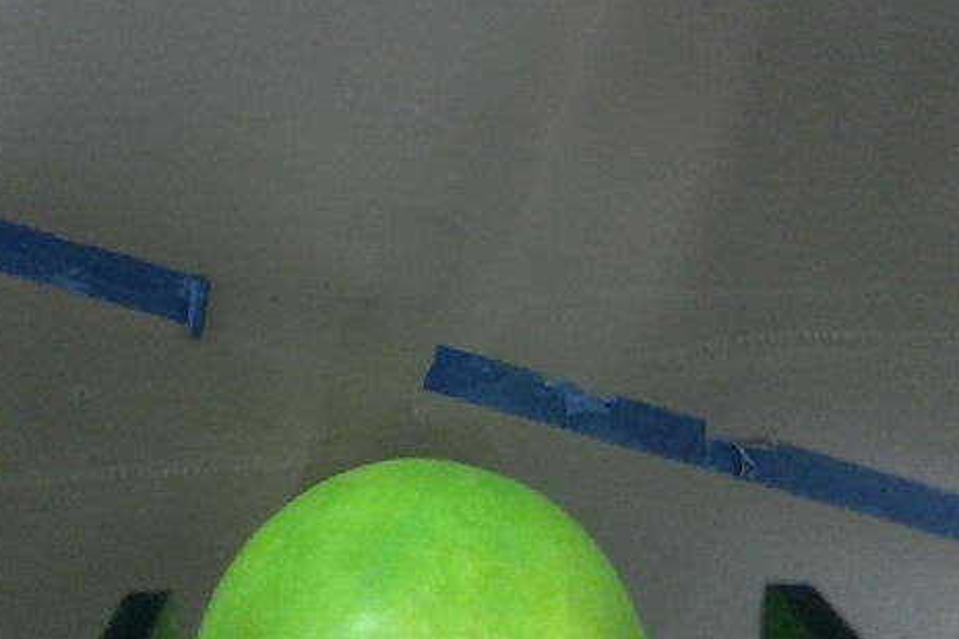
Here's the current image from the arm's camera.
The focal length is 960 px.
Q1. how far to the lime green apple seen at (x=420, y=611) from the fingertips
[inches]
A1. about 0.3 inches

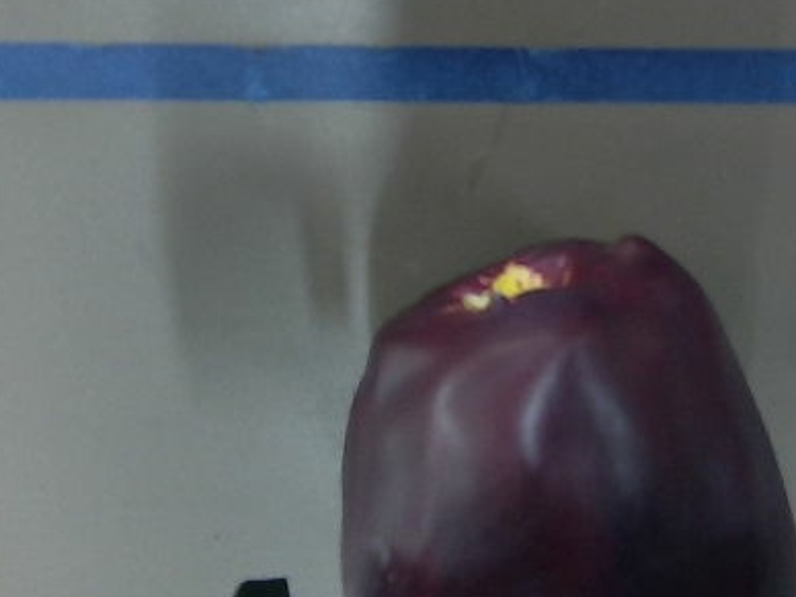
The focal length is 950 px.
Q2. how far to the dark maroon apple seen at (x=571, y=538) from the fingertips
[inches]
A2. about 1.4 inches

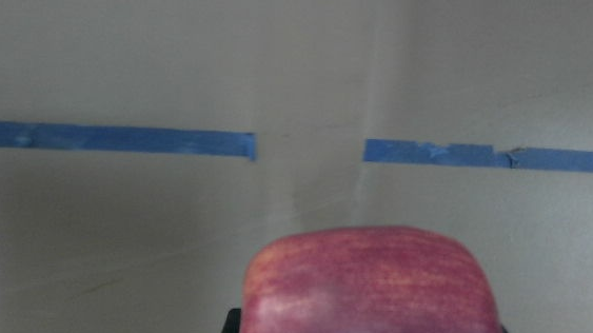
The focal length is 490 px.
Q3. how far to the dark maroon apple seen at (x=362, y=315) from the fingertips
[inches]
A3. about 0.9 inches

